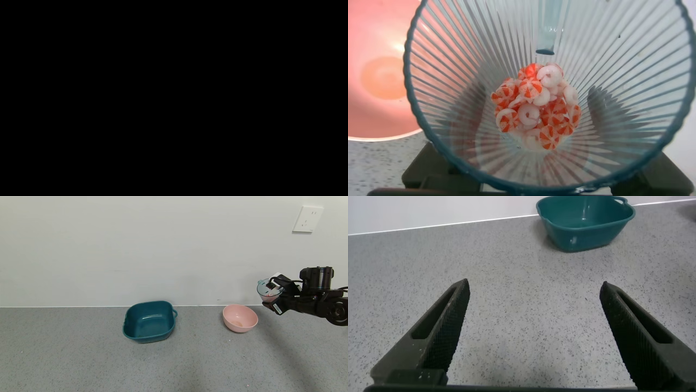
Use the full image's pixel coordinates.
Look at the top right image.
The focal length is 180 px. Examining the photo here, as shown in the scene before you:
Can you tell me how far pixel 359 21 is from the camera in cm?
18.0

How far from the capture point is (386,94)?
7.77 inches

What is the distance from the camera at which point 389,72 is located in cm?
20.3

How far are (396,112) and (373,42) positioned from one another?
0.083 metres

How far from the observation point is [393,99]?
19.9 cm

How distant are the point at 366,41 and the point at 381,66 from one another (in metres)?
0.030

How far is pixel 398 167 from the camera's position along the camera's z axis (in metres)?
0.205

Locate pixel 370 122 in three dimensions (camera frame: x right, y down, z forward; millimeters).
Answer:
(-142, 21, 165)

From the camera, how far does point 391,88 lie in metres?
0.201

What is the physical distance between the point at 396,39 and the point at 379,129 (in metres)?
0.112

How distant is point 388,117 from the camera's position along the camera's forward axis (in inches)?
7.19

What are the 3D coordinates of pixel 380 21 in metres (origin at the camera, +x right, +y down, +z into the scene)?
(-0.153, -0.086, 0.191)

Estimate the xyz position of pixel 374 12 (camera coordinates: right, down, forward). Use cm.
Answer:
(-15.2, -9.0, 18.1)

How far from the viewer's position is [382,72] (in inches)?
7.84

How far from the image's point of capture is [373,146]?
19.6 cm

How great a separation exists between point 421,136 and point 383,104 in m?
0.058

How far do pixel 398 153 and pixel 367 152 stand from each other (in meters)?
0.029
